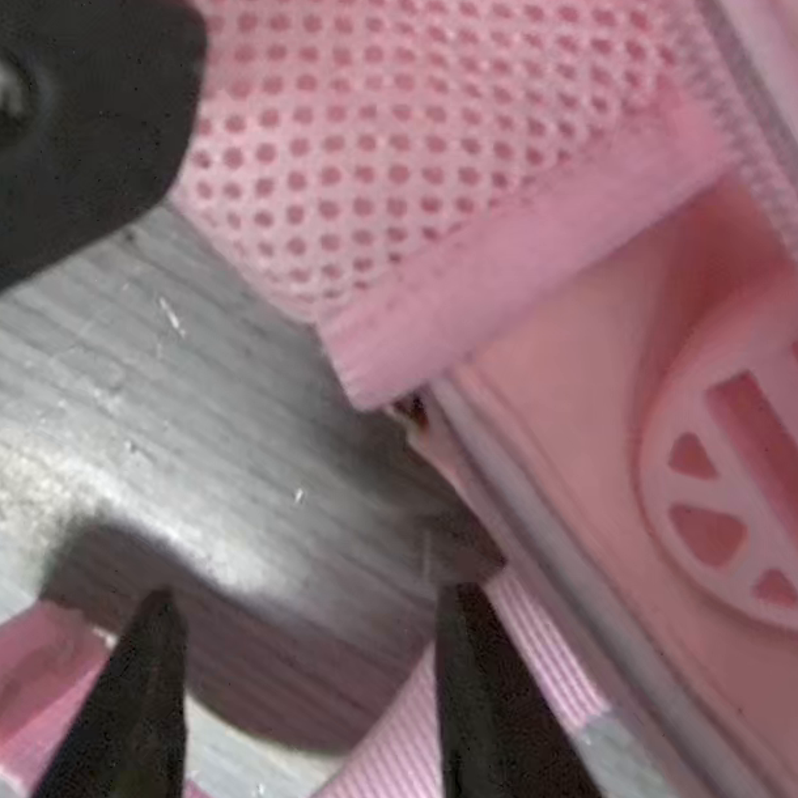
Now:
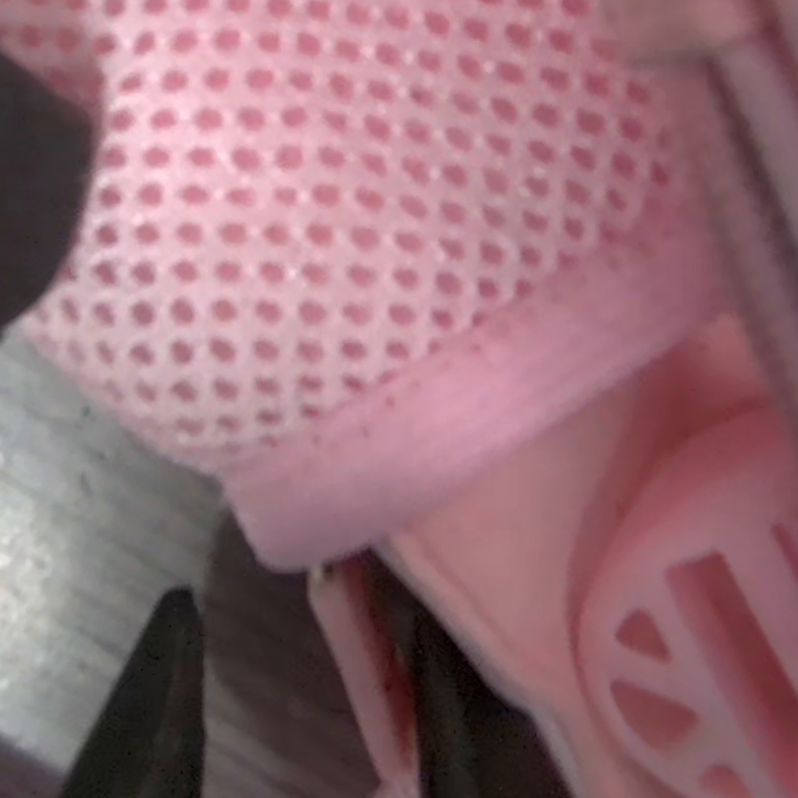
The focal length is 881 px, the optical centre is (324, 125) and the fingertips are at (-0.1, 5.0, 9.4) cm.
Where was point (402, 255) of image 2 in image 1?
[466, 128]
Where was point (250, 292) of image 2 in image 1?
[350, 159]
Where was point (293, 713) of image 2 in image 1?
[418, 535]
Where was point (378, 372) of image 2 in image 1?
[449, 223]
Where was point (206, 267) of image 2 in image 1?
[314, 142]
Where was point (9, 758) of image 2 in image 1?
[199, 573]
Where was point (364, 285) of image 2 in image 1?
[438, 152]
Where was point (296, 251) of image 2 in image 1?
[384, 126]
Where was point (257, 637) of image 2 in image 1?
[391, 477]
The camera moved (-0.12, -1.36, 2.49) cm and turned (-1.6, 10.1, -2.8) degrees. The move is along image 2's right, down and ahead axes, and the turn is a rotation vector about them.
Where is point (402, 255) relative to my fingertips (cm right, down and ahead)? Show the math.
In image 1: (466, 128)
Lens distortion: small
With the camera's turn undone = (466, 128) rotated by (1.6, -10.1, 2.8) degrees = (310, 107)
Parallax in y = 107 − 255 = -148 px
Pixels from centre = 107 − 125 = -18 px
Depth = (focal length × move down − pixels from centre × move ahead) ÷ parallax = (881 × (-1.36) − (-18) × 2.49) ÷ (-148) = (-1198.16 − (-44.82)) ÷ (-148) = -1153.34 ÷ (-148) = 7.8 cm
Right of the camera = (x − centre x) × depth ÷ focal length = (402 − 324) × 7.8 ÷ 881 = 0.7 cm
Down from the camera = (y − centre y) × depth ÷ focal length = (255 − 125) × 7.8 ÷ 881 = 1.2 cm
From the fingertips = (right, down, depth) − fingertips = (0.7, 1.2, 7.8) − (-0.1, 5.0, 9.4) = (0.8, -3.8, -1.6) cm
Between the fingers? no
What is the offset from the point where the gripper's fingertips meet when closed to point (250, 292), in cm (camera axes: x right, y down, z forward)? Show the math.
In image 1: (350, 159)
Lens distortion: small
With the camera's turn undone = (350, 159) rotated by (1.6, -10.1, 2.8) degrees = (193, 132)
Parallax in y = 132 − 292 = -160 px
Pixels from centre = 132 − 125 = 7 px
Depth = (focal length × move down − pixels from centre × move ahead) ÷ parallax = (881 × (-1.36) − 7 × 2.49) ÷ (-160) = (-1198.16 − 17.43) ÷ (-160) = -1215.59 ÷ (-160) = 7.6 cm
Right of the camera = (x − centre x) × depth ÷ focal length = (250 − 324) × 7.6 ÷ 881 = -0.6 cm
Down from the camera = (y − centre y) × depth ÷ focal length = (292 − 125) × 7.6 ÷ 881 = 1.4 cm
From the fingertips = (right, down, depth) − fingertips = (-0.6, 1.4, 7.6) − (-0.1, 5.0, 9.4) = (-0.5, -3.6, -1.8) cm
Between the fingers? no
